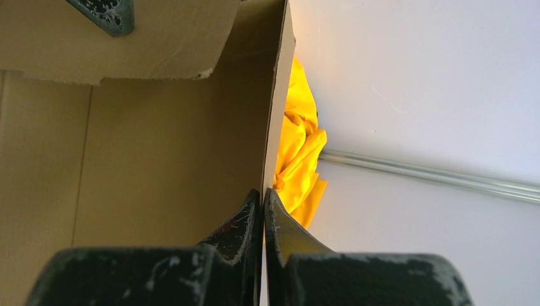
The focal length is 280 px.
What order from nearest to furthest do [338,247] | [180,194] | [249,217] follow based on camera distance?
[249,217] < [180,194] < [338,247]

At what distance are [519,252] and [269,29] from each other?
0.716 meters

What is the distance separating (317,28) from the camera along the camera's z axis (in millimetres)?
535

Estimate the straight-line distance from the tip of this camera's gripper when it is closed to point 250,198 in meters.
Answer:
0.026

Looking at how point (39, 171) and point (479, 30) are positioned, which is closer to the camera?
point (39, 171)

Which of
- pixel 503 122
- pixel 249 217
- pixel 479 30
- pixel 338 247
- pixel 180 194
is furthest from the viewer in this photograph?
pixel 338 247

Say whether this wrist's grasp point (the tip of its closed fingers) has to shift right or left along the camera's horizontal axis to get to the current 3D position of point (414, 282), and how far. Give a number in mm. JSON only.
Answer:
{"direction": "right", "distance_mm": 20}

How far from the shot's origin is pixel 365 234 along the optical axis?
2.160ft

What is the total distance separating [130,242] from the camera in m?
0.211

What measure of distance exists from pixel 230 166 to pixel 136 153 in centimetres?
8.1

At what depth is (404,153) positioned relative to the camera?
0.706 meters

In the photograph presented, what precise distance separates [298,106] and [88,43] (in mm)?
474

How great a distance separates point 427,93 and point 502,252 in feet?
1.229

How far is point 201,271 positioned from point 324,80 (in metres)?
0.636

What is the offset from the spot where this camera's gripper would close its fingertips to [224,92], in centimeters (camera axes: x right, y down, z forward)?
(-2.9, -6.6, 5.2)

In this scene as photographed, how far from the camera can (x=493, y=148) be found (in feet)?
1.940

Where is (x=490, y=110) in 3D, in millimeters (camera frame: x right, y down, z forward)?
(429, -86, 529)

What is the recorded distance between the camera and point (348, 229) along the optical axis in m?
0.677

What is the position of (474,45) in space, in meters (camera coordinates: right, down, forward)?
(0.339, -0.181, 0.451)

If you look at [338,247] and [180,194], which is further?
[338,247]

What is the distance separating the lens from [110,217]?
0.714 feet

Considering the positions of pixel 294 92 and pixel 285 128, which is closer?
pixel 285 128

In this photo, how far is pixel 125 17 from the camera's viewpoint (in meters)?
0.117

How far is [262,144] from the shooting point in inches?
7.40

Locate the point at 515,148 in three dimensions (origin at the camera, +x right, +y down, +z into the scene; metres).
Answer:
(0.515, -0.014, 0.571)

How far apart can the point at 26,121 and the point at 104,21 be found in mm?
139

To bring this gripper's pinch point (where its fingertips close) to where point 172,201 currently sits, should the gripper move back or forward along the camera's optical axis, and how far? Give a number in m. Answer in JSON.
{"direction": "forward", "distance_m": 0.054}
